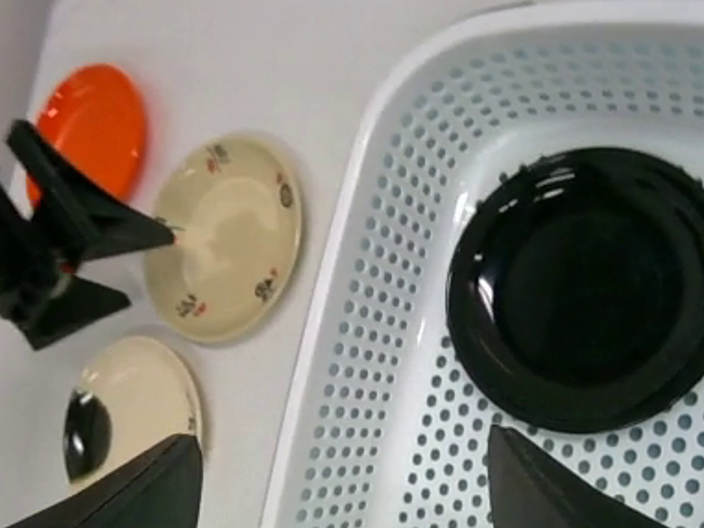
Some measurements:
Operator: If the cream plate located at (231,198) were pushed sideways toward the image's middle, would it go right or left?
Robot: right
Operator: Pushed sideways the long way to the frame's border, which border does the black plate located at (594,277) hit, left or right?
Robot: left
